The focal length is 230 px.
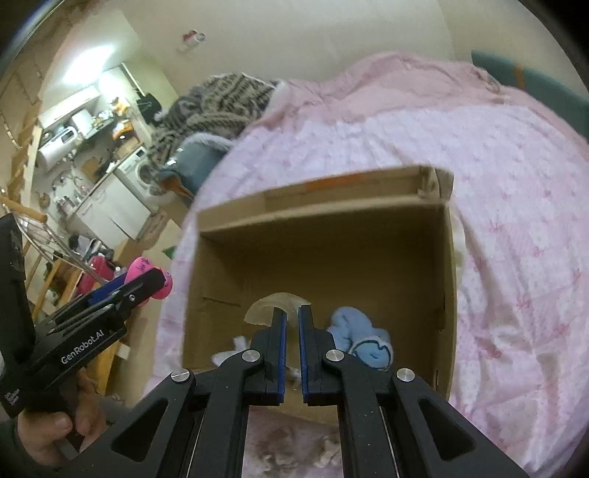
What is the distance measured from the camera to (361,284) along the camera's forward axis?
0.266 meters

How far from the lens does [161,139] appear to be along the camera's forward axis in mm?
802

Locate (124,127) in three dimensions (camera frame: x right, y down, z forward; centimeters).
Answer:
(-221.8, -167.7, 200.4)

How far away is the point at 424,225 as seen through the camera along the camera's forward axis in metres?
0.190

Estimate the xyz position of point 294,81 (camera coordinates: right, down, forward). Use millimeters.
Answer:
(10, -1084, 1110)

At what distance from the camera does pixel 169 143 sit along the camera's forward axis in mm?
752

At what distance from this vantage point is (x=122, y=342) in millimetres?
1163

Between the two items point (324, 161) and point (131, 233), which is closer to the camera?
point (324, 161)

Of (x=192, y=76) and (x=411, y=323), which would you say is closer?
(x=411, y=323)

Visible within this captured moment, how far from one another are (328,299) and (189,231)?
371mm

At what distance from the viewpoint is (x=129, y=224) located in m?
2.151

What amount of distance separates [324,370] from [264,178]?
22.07 inches

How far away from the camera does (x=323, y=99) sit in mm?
1049

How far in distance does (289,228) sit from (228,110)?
29.00 inches

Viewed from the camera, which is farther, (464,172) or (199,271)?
(464,172)

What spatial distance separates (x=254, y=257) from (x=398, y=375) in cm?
31.0

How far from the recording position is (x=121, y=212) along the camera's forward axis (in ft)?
6.716

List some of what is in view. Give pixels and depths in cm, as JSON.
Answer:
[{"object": "fluffy light-blue plush", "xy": [362, 340], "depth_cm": 20.2}]
